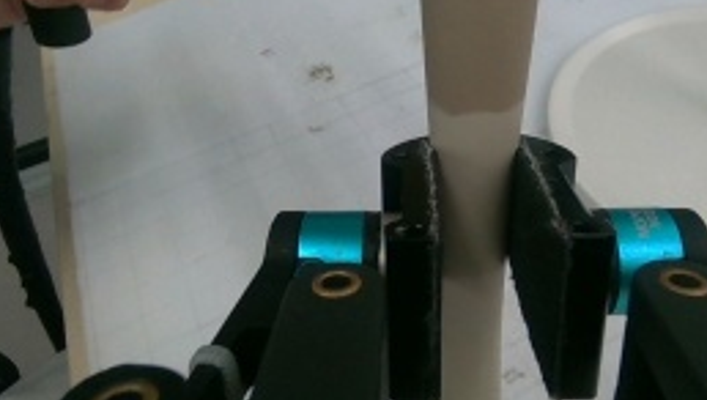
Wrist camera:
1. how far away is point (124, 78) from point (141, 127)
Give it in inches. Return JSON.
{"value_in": 2.5}
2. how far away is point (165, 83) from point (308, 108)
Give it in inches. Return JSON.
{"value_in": 4.5}
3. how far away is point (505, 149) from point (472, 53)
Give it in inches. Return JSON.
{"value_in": 0.6}
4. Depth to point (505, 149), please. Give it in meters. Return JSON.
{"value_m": 0.087}
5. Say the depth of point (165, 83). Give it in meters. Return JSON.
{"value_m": 0.426}
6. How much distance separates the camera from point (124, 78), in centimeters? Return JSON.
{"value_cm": 44.1}
